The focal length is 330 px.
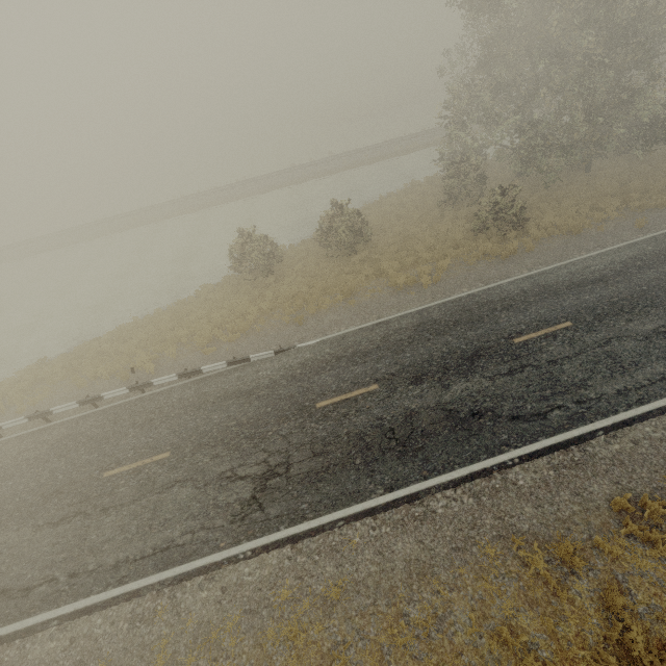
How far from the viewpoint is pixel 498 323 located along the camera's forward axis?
504 inches

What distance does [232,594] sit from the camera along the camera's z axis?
7965mm

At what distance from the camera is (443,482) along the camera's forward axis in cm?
882

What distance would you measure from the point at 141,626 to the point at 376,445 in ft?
23.4

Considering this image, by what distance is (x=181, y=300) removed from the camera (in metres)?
20.1

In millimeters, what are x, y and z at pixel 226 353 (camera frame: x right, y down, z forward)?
(-4915, 935, 15344)

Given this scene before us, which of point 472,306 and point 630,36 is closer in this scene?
point 472,306

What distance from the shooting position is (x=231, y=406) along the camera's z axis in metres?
12.3

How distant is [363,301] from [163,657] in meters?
13.5

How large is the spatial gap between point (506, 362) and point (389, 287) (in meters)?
7.08

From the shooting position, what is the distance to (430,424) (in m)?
10.1

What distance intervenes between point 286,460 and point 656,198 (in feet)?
75.4

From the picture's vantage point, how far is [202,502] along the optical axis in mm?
9672

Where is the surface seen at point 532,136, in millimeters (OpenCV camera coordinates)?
(11380, -11201, 19016)

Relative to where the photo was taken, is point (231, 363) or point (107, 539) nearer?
point (107, 539)

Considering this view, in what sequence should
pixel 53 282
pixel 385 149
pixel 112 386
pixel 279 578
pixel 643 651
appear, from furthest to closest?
pixel 385 149
pixel 53 282
pixel 112 386
pixel 279 578
pixel 643 651

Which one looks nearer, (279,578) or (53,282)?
(279,578)

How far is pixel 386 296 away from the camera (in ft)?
53.3

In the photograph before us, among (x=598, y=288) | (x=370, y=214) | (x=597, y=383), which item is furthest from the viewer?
(x=370, y=214)

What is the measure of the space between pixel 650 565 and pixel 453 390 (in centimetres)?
558

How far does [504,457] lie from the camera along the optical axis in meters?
8.98
